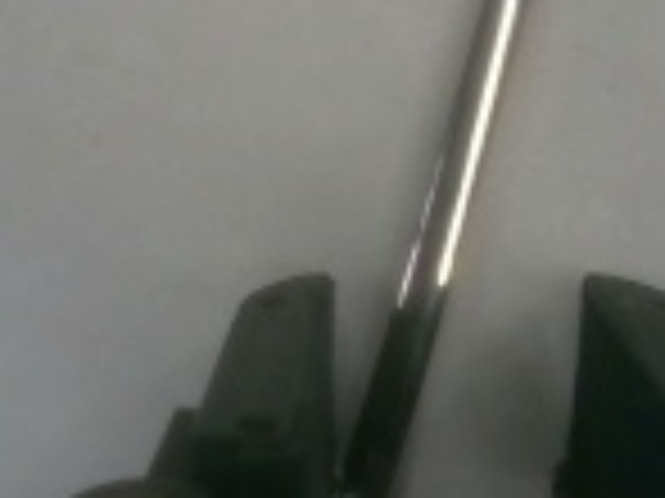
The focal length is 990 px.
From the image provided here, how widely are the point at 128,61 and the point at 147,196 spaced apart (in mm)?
15

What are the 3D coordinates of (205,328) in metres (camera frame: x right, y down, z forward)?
(-0.014, 0.009, 0.112)

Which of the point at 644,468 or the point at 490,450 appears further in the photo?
the point at 490,450

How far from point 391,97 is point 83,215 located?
3.7 centimetres

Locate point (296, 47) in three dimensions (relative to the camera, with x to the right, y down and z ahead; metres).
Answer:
(-0.004, -0.022, 0.110)

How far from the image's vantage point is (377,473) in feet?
0.363

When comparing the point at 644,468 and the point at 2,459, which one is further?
the point at 2,459

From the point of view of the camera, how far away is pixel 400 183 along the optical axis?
110 mm

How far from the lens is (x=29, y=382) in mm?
114

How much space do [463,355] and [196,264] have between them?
3.2 cm

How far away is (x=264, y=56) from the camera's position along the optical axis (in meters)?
0.110

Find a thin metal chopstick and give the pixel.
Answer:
(499, 15)

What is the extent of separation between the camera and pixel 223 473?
6.9 cm

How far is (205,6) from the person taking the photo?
11.0cm

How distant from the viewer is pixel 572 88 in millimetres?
108

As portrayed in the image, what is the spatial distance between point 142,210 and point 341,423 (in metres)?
0.033

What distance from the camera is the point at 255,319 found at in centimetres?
8.6
